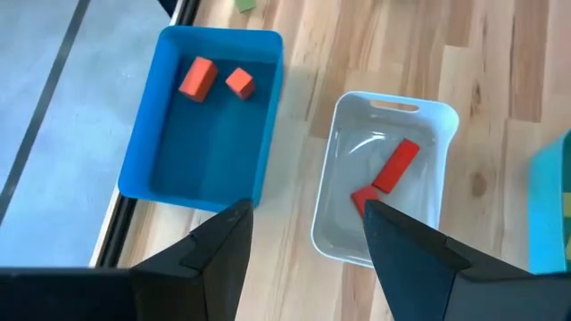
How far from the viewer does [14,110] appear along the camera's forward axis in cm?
156.3

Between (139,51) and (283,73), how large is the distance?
4.692ft

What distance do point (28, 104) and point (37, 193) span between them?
51.8 centimetres

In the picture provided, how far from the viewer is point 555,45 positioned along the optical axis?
15.71 inches

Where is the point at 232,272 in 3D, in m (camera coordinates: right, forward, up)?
(-0.015, 0.079, -0.030)

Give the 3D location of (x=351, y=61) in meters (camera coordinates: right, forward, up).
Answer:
(0.096, 0.437, 0.154)

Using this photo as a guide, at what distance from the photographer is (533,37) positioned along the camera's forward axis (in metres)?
0.41

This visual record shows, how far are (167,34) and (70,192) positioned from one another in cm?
137.1

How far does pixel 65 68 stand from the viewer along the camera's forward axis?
5.186 ft

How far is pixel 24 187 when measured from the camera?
1.45m

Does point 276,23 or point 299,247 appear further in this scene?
point 276,23

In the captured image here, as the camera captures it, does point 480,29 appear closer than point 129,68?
Yes

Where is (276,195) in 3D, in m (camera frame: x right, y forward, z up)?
(-0.016, 0.409, -0.046)

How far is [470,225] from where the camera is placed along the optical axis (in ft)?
1.20

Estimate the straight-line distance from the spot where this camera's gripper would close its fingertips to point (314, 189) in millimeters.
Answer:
296

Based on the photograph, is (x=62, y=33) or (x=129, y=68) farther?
(x=62, y=33)

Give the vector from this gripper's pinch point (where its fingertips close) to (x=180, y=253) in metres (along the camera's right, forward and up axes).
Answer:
(-0.034, -0.044, -0.002)

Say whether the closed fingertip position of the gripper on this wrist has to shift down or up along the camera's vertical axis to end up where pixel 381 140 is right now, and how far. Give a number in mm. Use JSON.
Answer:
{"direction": "up", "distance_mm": 51}

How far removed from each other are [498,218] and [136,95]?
1.58 m

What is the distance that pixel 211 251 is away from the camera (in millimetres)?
67

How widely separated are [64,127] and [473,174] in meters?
1.81

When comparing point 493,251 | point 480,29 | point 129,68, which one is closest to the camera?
point 493,251

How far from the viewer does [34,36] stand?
1.66 metres

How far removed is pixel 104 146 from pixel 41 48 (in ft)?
2.56

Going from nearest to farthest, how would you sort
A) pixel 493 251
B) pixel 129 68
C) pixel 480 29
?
1. pixel 493 251
2. pixel 480 29
3. pixel 129 68

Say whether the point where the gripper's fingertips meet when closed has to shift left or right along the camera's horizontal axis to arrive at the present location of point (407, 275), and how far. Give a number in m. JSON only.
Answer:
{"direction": "right", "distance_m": 0.021}

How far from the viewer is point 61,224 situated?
1378 millimetres
